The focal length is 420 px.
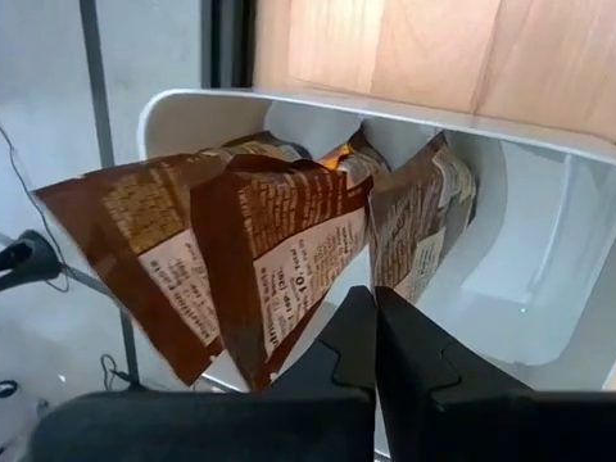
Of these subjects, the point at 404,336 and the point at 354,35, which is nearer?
the point at 404,336

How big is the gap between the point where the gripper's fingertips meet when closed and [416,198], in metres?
0.043

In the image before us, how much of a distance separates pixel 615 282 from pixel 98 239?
198mm

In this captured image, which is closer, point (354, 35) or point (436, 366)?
point (436, 366)

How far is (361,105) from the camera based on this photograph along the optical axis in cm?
15.9

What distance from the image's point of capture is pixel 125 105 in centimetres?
143.6

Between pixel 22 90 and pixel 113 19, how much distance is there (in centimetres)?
59.6

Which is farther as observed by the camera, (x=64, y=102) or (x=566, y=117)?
(x=64, y=102)

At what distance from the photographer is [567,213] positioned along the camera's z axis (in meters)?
0.179

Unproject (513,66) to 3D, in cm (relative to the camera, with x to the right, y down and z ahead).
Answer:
(8.6, -6.9, 16.8)

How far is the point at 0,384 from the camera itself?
2.882 metres

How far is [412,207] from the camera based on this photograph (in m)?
0.131

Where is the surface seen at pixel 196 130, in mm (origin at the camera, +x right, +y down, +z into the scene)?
(-47, -43, 181)

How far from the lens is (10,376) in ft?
9.286

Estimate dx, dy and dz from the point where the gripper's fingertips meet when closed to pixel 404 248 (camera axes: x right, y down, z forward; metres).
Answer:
(0.012, -0.015, 0.019)

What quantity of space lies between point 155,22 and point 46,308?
1699mm

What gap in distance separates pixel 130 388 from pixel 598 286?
2393mm

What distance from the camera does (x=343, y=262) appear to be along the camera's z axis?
0.556 ft

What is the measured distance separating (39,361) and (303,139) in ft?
9.634

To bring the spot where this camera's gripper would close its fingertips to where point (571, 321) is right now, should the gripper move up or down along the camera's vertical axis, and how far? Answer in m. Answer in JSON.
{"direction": "down", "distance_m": 0.025}

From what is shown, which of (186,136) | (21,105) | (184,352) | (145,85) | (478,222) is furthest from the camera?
(21,105)

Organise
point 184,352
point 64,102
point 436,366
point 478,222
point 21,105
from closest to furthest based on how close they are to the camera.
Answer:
point 436,366, point 184,352, point 478,222, point 64,102, point 21,105

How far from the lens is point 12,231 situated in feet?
6.885

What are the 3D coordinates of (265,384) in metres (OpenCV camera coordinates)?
(-0.014, 0.050, 0.135)

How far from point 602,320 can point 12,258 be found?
2.290 meters

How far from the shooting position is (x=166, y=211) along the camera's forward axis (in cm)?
15.2

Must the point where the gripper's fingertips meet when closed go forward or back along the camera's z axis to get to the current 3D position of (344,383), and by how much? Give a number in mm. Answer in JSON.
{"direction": "back", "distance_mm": 50}
